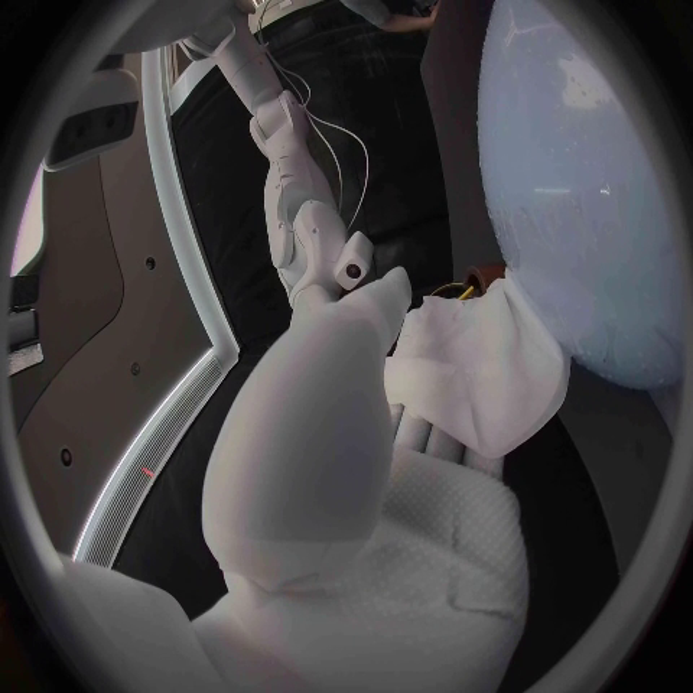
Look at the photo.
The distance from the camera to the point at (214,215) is 1073 mm.
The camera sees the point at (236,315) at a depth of 1446 mm.
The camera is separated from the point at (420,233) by 1004 mm.
